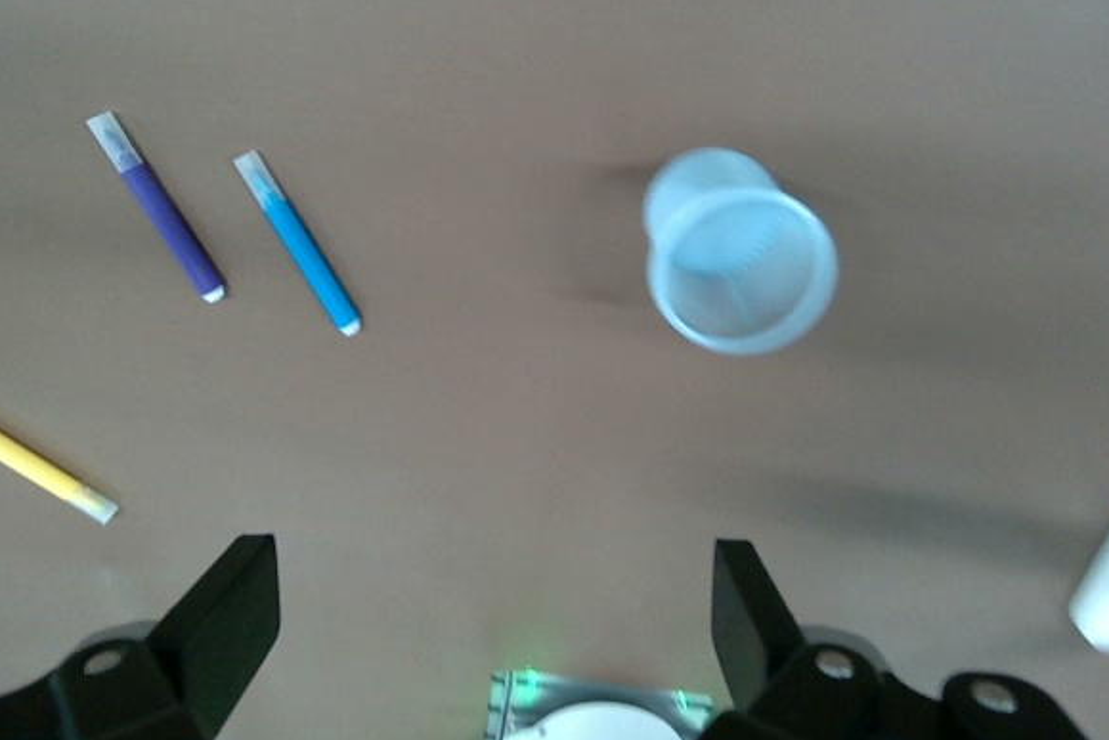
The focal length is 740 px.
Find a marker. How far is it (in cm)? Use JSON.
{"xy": [104, 127], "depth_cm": 44.6}
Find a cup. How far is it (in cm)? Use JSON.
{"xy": [742, 264], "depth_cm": 45.8}
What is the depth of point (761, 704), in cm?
9.8
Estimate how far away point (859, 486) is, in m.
0.534
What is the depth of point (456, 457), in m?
0.540
